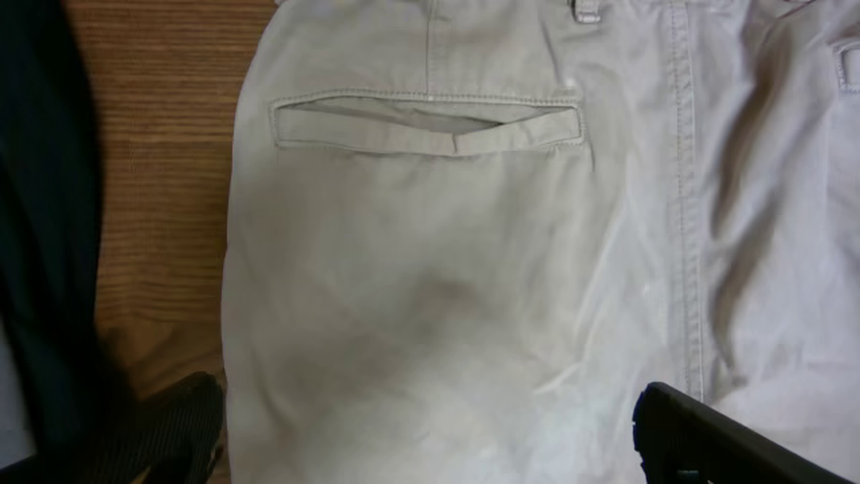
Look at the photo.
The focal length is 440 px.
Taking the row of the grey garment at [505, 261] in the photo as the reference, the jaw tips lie below it.
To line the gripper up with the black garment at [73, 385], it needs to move 0.16 metres left.
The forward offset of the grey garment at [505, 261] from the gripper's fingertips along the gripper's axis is 0.14 metres.
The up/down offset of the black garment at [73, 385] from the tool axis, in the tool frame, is 0.07 metres down.
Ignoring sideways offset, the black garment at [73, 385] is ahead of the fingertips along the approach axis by 0.08 metres.
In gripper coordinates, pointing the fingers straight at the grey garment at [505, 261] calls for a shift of 0.04 metres right and 0.04 metres down.
